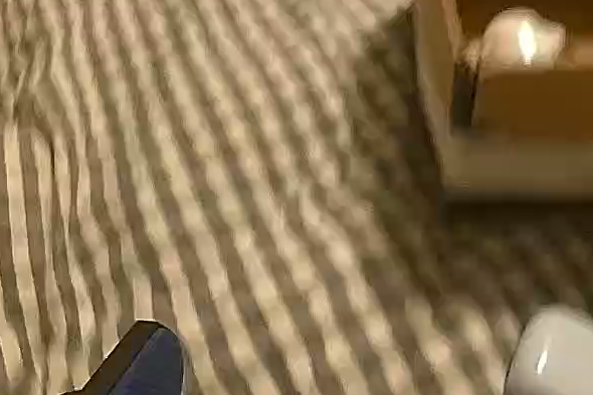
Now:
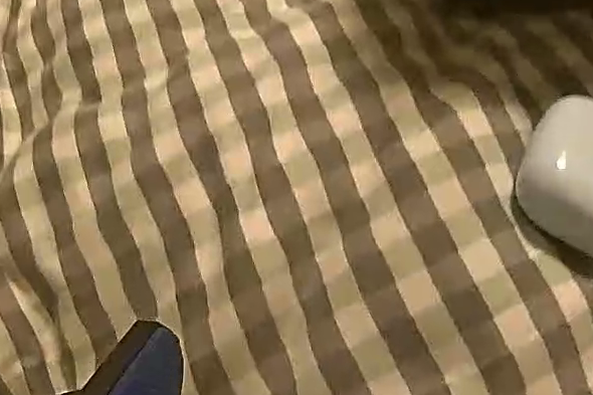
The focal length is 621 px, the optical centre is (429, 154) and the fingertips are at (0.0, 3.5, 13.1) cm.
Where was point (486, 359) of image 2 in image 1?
out of view
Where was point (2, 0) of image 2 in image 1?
[62, 185]
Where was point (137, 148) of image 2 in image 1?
[212, 346]
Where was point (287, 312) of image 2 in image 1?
out of view
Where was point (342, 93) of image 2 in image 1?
[375, 310]
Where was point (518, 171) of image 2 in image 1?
[509, 374]
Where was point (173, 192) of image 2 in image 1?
[249, 388]
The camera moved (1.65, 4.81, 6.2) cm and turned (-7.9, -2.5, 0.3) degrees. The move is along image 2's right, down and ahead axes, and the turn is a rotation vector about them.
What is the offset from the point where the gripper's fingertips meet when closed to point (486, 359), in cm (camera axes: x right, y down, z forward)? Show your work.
Match in image 1: out of view, so can't triangulate
Estimated depth ≈ 15.3 cm
Right of the camera ≈ 1.5 cm
Down from the camera ≈ 5.3 cm
From the fingertips = (right, down, depth) − fingertips = (1.5, 5.3, 15.3) − (0.0, 3.5, 13.1) = (1.5, 1.8, 2.2) cm
Would the fingertips close on that exact spot? no
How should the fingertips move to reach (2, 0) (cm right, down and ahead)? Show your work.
Match in image 1: (62, 185)
Lens distortion: too large to triangulate
Estimated depth ≈ 23.2 cm
Right of the camera ≈ -19.9 cm
Down from the camera ≈ -7.2 cm
From the fingertips = (right, down, depth) − fingertips = (-19.9, -7.2, 23.2) − (0.0, 3.5, 13.1) = (-19.9, -10.7, 10.1) cm
Would the fingertips close on that exact spot? no
